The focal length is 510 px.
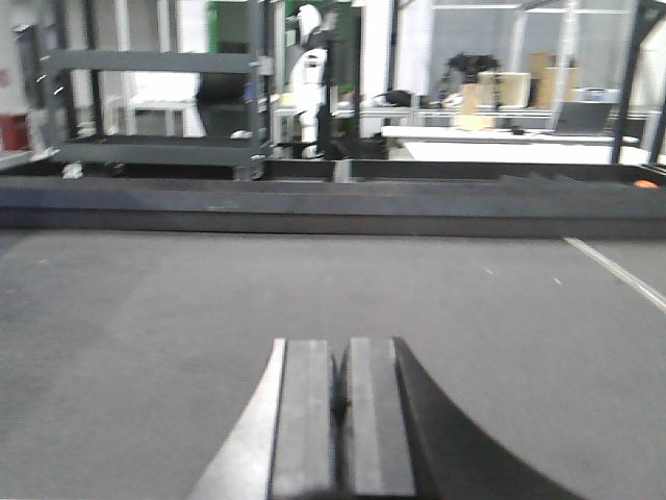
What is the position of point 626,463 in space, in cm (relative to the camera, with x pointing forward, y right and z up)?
(42.4, 24.2, -18.9)

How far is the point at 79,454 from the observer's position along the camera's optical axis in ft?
1.39

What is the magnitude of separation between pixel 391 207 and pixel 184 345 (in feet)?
1.59

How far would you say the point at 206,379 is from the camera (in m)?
0.53

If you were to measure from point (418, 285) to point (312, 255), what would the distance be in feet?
0.66

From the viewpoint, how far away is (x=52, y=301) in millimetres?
690

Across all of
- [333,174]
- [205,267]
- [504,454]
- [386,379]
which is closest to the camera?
[504,454]

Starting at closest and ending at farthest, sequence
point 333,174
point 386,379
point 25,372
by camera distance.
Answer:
point 386,379, point 25,372, point 333,174

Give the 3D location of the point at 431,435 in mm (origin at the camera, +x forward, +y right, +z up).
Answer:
(82, 16, -32)

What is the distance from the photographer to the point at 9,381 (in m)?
0.52

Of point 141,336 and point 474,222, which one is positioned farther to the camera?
point 474,222

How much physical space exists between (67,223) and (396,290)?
2.111 feet

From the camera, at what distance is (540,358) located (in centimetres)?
57.3

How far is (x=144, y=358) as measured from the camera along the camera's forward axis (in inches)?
22.12

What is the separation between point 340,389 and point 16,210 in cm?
105.3

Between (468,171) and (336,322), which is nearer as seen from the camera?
(336,322)

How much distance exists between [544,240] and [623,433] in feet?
1.74

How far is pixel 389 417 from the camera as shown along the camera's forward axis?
9.0 cm

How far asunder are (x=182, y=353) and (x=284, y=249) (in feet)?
1.14

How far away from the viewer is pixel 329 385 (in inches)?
3.89

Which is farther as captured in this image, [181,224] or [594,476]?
[181,224]

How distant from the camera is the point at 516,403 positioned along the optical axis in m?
0.50

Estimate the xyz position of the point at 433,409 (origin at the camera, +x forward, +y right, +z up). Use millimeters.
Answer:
(90, 18, -31)
